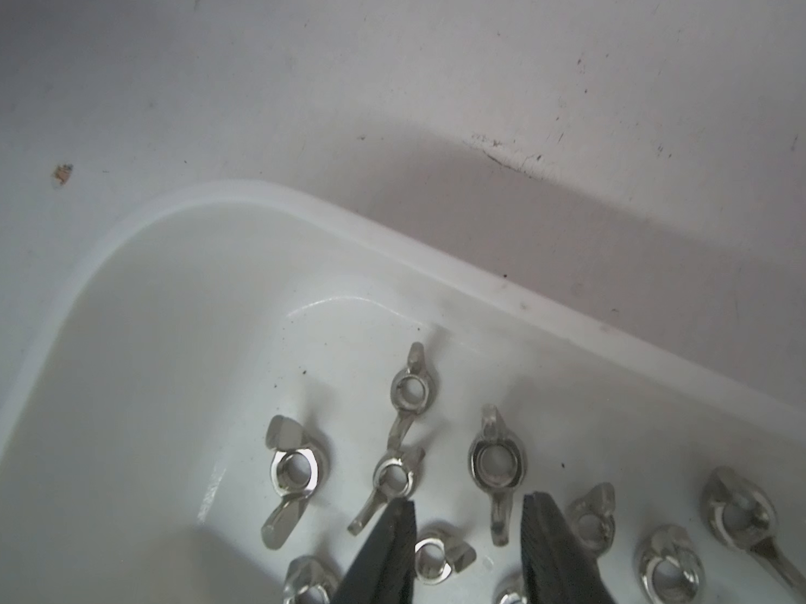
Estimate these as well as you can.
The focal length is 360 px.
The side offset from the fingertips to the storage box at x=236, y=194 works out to 51mm to the left.
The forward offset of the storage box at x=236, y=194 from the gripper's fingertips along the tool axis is 24mm.
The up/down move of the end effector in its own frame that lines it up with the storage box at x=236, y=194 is 69mm up.
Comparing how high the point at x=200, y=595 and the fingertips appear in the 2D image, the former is lower.
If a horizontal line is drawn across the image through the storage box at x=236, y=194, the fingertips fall below it.
